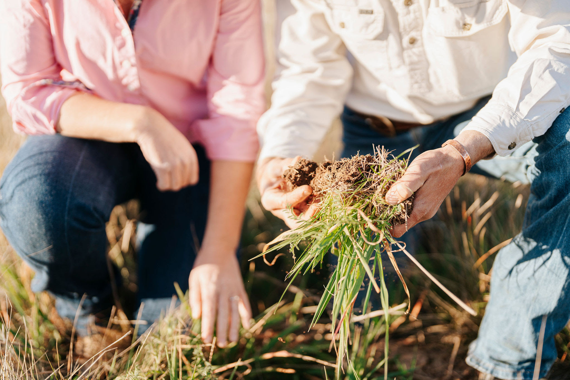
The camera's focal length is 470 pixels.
Q1. What is the depth value of the clump of soil @ <351, 178> in inches?
A1. approximately 25.0 inches

Q2. Estimate the camera's range to the pink shirt cuff @ <227, 138>. (in inches)
A2. approximately 34.5 inches

Q3. What's the range from the camera to the copper bracelet in inches?
A3. approximately 25.4 inches

Q4. If I drew a straight line from the pink shirt cuff @ <227, 138> to the copper bracelet @ <460, 152>, how long would it be in inches?
A4. approximately 16.6 inches

